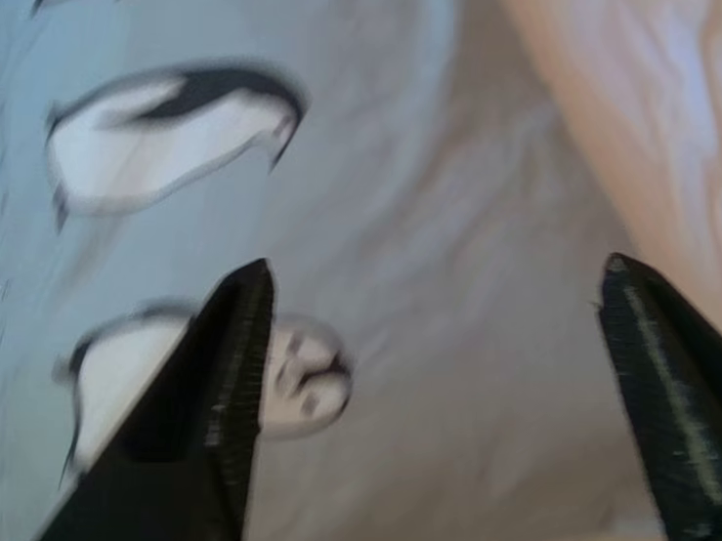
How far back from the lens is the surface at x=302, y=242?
25.5 cm.
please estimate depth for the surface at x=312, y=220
25.9 cm.
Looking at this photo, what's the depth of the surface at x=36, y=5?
34.5 cm.
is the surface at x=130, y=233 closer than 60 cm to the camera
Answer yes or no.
Yes.
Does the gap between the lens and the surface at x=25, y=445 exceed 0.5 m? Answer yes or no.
No.
